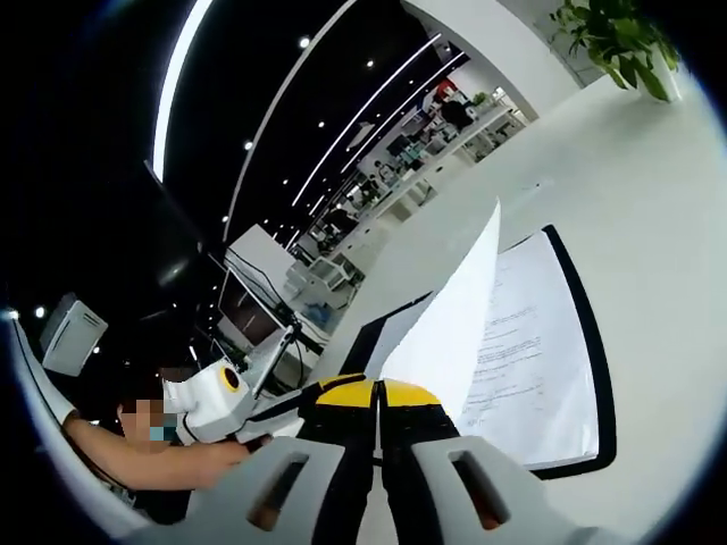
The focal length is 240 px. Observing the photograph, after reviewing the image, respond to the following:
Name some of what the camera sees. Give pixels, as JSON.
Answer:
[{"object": "folder", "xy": [585, 342]}]

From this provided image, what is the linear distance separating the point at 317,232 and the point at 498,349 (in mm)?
5722

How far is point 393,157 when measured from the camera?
5.39 m

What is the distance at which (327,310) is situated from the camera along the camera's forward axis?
4.05m

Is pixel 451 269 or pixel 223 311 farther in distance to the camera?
pixel 223 311

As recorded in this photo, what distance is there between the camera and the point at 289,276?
3.95 m

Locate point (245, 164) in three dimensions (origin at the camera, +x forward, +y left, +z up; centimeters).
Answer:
(278.9, 180.6, 161.5)

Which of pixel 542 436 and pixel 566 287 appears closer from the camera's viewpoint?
pixel 542 436

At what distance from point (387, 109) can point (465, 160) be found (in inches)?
178.33

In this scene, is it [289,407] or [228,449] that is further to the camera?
[289,407]

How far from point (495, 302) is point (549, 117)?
855 millimetres

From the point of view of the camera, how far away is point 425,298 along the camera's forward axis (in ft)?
1.49

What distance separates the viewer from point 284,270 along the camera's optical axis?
449.8 cm

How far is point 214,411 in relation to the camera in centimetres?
15.1

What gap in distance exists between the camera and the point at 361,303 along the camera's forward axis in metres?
0.77

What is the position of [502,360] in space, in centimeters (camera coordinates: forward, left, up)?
(20.4, -12.9, -8.3)

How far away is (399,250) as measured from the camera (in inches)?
34.30

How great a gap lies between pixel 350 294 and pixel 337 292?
0.20 meters
